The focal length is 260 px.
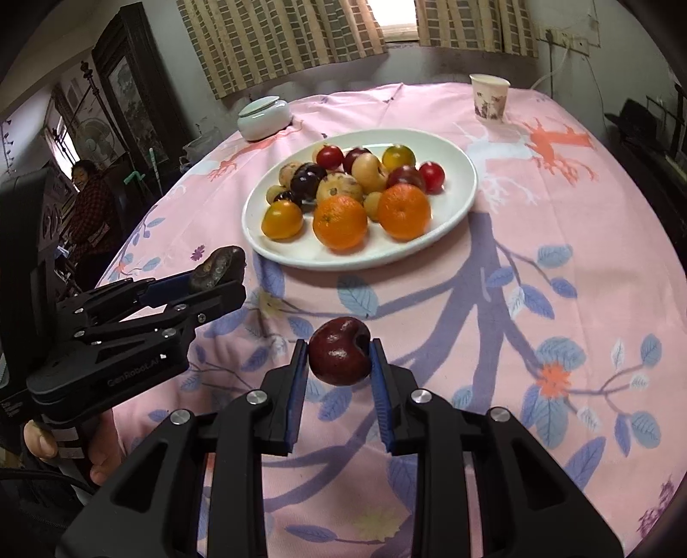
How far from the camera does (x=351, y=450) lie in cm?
13.7

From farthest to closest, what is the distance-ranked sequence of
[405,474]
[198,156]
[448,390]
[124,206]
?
1. [124,206]
2. [198,156]
3. [448,390]
4. [405,474]

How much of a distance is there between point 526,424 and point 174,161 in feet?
6.277

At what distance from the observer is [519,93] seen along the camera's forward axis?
40.9 centimetres

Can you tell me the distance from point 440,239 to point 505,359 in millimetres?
118

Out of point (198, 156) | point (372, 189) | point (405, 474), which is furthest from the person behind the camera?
point (198, 156)

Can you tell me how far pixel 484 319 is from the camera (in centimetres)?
16.6

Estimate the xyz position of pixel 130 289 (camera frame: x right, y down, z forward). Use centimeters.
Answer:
(-14.3, 0.6, 13.9)

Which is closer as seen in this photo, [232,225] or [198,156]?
[232,225]

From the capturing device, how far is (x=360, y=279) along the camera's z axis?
0.714 ft

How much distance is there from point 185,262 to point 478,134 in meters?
0.471

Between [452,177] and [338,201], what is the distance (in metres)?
0.134

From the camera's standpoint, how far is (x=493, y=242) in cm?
20.0

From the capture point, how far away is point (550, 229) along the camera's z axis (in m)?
0.186

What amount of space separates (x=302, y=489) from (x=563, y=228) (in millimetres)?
302

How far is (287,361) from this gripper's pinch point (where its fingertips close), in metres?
0.069

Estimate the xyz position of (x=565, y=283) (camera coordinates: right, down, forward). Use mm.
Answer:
(182, 2, 155)

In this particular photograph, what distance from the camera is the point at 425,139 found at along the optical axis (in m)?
0.288

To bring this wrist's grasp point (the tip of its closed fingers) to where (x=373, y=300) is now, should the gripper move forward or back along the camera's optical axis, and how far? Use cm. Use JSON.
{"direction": "forward", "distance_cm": 7.3}

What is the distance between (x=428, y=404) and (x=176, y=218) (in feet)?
1.598

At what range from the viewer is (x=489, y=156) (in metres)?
0.280

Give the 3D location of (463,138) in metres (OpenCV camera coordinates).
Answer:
(0.185, -0.214, 0.326)

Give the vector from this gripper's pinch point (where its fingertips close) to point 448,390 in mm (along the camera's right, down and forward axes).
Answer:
(66, 32, 16)

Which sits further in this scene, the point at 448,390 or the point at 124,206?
the point at 124,206

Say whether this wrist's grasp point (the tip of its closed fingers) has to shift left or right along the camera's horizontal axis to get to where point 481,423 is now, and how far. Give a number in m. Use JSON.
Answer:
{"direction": "right", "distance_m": 0.043}

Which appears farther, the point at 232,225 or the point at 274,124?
the point at 274,124

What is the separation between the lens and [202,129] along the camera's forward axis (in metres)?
1.348
